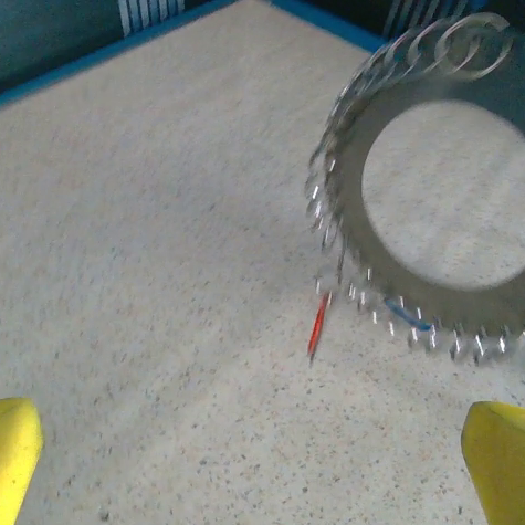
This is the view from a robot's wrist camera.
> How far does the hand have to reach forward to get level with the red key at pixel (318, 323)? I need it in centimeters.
24.7 centimeters more.
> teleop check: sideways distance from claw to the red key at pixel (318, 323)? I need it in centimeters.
For the red key at pixel (318, 323): 6.0 centimeters right.
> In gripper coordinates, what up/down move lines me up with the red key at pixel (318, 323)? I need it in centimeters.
The up/down offset of the red key at pixel (318, 323) from the tool axis, in the gripper's own frame, is 14.4 centimeters down.
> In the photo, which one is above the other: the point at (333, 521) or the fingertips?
The fingertips appear above the point at (333, 521) in the photo.
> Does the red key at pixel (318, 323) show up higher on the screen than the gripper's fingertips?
Yes.
